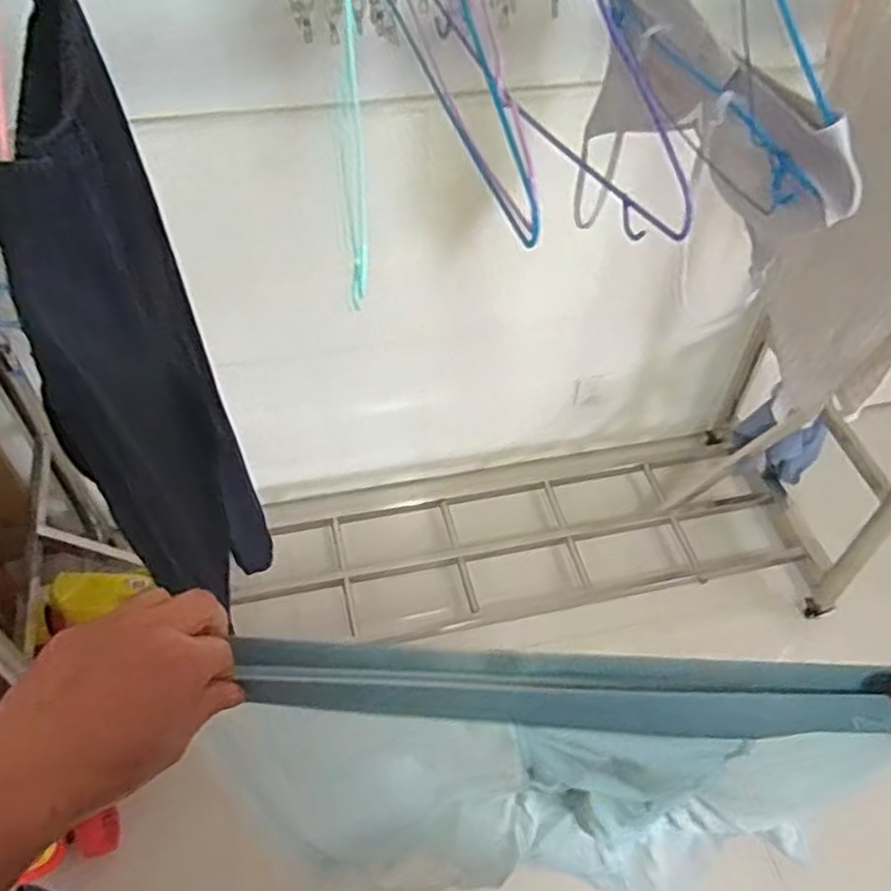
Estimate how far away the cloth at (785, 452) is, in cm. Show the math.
Edges: (740, 420), (800, 481)
Actual size ≈ 19.4 cm
Size in pixels = √((800 − 740)² + (481 − 420)²) = 86 px
Focal length ≈ 770 px
Distance = focal length × actual size / size in pixels = 770 × 19.4 / 86 = 173.7 cm
